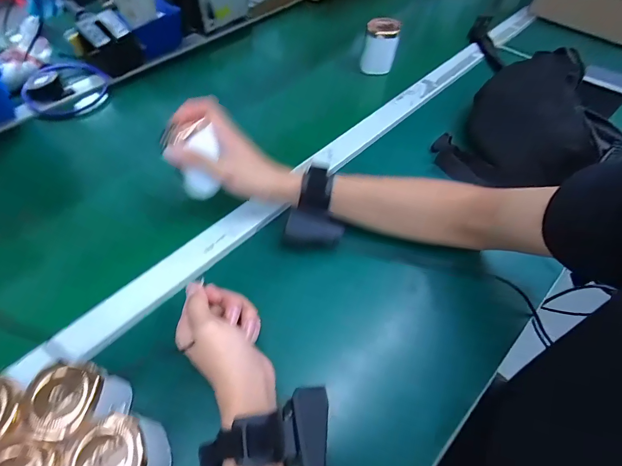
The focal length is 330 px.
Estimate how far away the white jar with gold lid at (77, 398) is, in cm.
27.5
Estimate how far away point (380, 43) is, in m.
0.571
